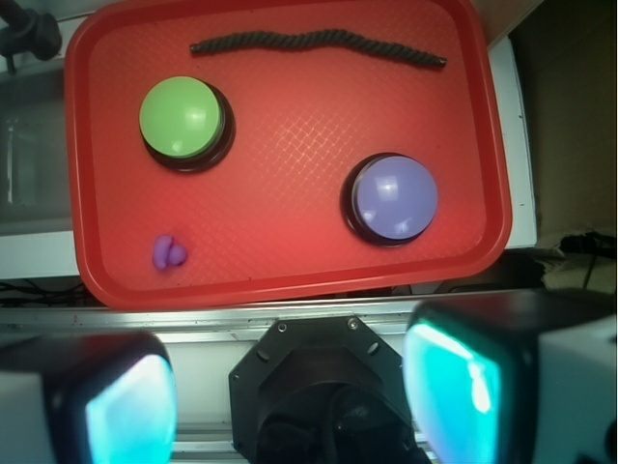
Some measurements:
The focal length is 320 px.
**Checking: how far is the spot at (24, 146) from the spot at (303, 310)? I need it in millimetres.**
Roughly 313 mm

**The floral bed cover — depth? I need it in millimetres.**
No floral bed cover visible

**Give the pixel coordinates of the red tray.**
(280, 280)

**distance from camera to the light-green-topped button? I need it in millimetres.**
Roughly 264 mm

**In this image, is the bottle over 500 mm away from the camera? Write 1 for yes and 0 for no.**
Not found

